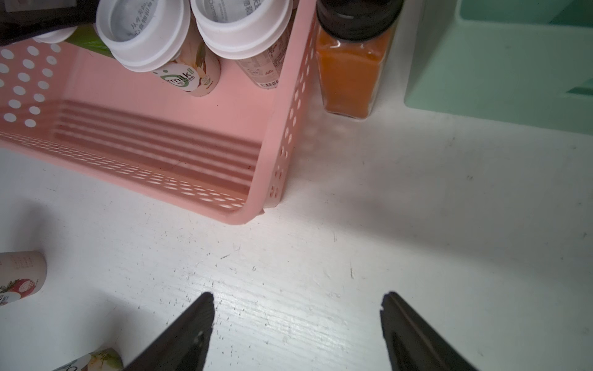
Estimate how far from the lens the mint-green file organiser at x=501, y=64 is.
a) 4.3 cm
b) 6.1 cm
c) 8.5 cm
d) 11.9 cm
d
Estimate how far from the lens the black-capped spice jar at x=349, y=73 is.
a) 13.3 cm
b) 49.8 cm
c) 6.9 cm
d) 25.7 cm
a
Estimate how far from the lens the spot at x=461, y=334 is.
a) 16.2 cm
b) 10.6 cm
a
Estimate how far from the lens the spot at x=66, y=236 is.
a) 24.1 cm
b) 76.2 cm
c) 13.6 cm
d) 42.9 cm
a
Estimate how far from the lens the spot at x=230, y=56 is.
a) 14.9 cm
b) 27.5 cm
a
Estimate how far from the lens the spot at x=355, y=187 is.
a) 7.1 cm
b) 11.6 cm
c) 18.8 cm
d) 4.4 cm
c
